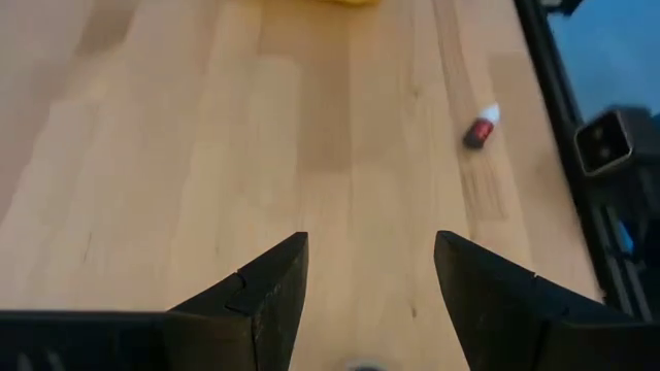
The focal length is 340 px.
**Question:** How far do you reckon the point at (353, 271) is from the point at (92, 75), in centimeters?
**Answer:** 31.7cm.

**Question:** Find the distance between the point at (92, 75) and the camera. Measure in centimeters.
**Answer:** 32.8cm.

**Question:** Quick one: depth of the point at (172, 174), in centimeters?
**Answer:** 28.8cm.

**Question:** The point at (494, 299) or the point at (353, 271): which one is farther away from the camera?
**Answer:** The point at (353, 271).

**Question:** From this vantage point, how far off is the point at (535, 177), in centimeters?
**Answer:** 29.9cm.

